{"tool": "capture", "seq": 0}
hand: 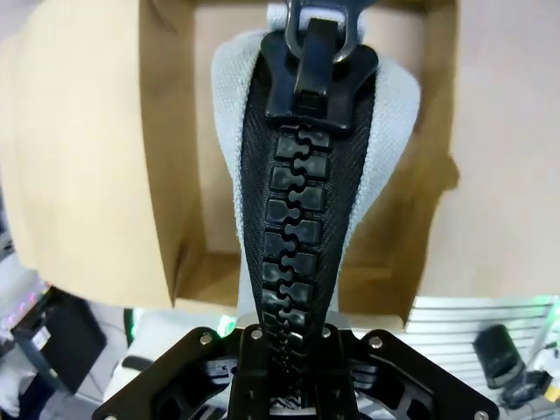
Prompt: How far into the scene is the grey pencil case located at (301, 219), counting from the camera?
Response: around 0.079 m

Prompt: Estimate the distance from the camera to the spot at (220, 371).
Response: around 0.097 m

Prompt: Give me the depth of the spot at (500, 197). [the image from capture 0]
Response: around 0.248 m

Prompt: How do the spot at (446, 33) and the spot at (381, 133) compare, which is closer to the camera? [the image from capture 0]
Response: the spot at (381, 133)

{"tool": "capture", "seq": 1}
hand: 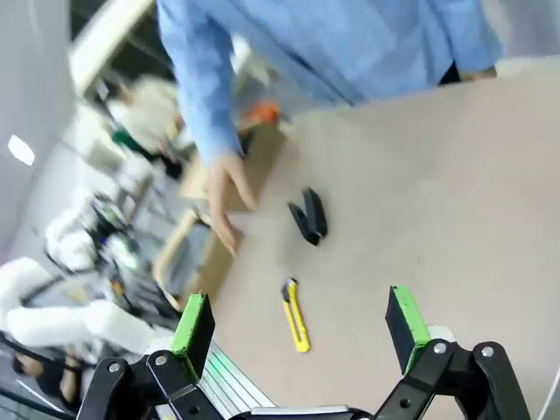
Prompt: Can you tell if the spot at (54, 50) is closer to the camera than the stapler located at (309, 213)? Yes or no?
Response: no

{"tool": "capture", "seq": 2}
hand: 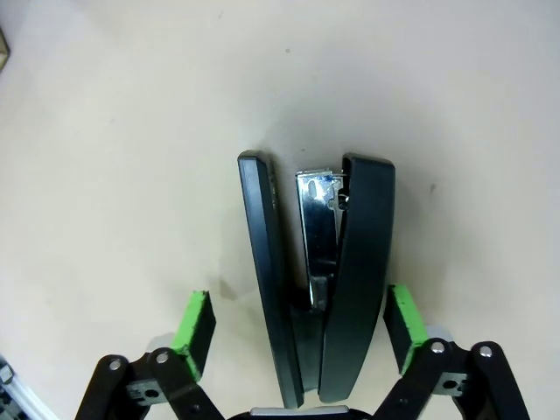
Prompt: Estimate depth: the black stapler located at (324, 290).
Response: around 0.125 m

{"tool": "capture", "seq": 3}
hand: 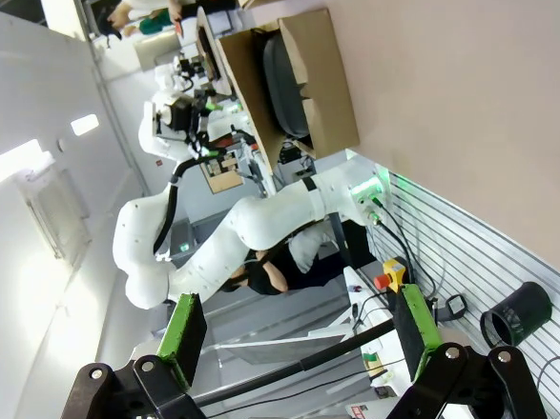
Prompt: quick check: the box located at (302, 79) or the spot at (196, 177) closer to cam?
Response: the box located at (302, 79)

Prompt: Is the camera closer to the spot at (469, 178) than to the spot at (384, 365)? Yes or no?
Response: yes

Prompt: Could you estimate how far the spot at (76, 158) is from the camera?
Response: around 3.613 m

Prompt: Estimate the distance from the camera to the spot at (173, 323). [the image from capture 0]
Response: around 0.432 m

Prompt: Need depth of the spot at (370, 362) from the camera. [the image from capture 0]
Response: around 0.093 m

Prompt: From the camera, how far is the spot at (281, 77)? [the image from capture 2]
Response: around 0.130 m

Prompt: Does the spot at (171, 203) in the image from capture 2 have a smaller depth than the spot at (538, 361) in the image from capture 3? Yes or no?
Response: yes

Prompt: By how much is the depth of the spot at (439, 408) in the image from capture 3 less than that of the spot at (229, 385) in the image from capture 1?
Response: 0.502 m

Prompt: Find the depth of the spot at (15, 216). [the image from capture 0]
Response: around 0.228 m

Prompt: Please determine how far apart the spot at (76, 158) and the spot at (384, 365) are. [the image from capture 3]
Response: around 3.940 m

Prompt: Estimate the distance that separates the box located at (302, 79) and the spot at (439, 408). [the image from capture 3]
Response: around 0.513 m

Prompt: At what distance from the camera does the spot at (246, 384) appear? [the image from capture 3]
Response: around 0.565 m

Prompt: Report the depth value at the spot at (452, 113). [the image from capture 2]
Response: around 0.125 m

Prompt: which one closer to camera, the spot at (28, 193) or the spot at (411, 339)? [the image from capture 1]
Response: the spot at (411, 339)

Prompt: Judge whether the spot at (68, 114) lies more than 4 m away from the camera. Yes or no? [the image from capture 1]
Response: yes

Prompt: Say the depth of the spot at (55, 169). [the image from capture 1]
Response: around 5.024 m

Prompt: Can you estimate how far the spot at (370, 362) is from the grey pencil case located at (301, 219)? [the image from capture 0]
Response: around 0.054 m

